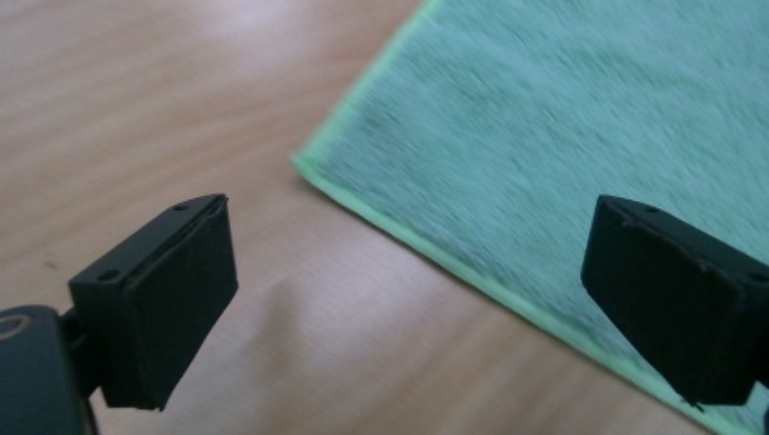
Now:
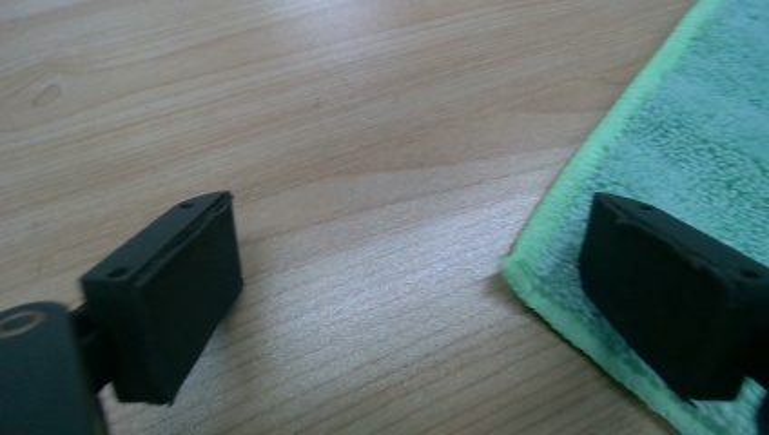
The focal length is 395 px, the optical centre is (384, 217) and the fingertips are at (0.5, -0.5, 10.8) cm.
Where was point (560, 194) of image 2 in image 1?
[336, 111]
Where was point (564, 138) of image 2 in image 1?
[347, 77]
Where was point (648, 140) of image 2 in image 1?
[405, 68]
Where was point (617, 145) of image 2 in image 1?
[384, 75]
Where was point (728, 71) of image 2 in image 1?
[469, 13]
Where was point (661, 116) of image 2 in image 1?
[415, 52]
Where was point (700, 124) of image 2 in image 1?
[445, 51]
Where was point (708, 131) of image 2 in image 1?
[450, 55]
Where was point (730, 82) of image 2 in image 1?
[469, 20]
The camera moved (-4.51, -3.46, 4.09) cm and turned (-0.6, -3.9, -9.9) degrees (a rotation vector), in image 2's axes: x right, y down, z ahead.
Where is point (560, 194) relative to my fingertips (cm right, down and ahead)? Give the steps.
Match in image 1: (336, 111)
Lens distortion: small
Without the rotation = (336, 111) rotated by (0.6, 3.9, 9.9) degrees = (382, 103)
Parallax in x = 382 - 560 = -178 px
Pixels from centre = 382 - 384 = -2 px
Depth = (focal length · move right - pixels from centre · move ahead) / parallax = (395 · (-4.51) - (-2) · 4.09) / (-178) = (-1781.45 - (-8.18)) / (-178) = -1773.27 / (-178) = 10.0 cm
Right of the camera = (x - centre x) · depth / focal length = (560 - 384) · 10.0 / 395 = 4.5 cm
Down from the camera = (y - centre y) · depth / focal length = (194 - 217) · 10.0 / 395 = -0.6 cm
From the fingertips = (right, down, depth) - fingertips = (4.5, -0.6, 10.0) - (0.5, -0.5, 10.8) = (4.0, -0.1, -0.8) cm
If I closed now, would that point be between the fingertips? maybe
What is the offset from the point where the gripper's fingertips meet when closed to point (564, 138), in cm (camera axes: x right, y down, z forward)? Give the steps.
Match in image 1: (347, 77)
Lens distortion: small
Without the rotation = (347, 77) rotated by (0.6, 3.9, 9.9) degrees = (399, 71)
Parallax in x = 399 - 564 = -165 px
Pixels from centre = 399 - 384 = 15 px
Depth = (focal length · move right - pixels from centre · move ahead) / parallax = (395 · (-4.51) - 15 · 4.09) / (-165) = (-1781.45 - 61.35) / (-165) = -1842.8 / (-165) = 11.2 cm
Right of the camera = (x - centre x) · depth / focal length = (564 - 384) · 11.2 / 395 = 5.1 cm
Down from the camera = (y - centre y) · depth / focal length = (138 - 217) · 11.2 / 395 = -2.2 cm
From the fingertips = (right, down, depth) - fingertips = (5.1, -2.2, 11.2) - (0.5, -0.5, 10.8) = (4.6, -1.7, 0.4) cm
If I closed now, would that point be between the fingertips? maybe
